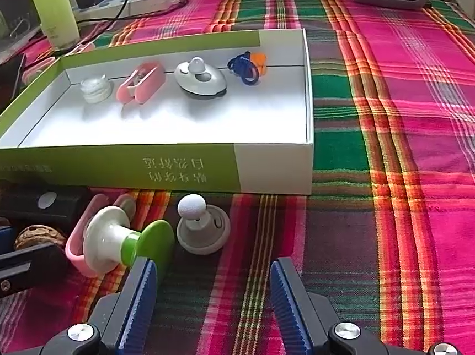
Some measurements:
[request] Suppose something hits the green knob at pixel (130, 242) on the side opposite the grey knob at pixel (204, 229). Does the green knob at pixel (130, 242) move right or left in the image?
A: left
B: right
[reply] B
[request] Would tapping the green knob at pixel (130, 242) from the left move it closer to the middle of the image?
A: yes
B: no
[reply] A
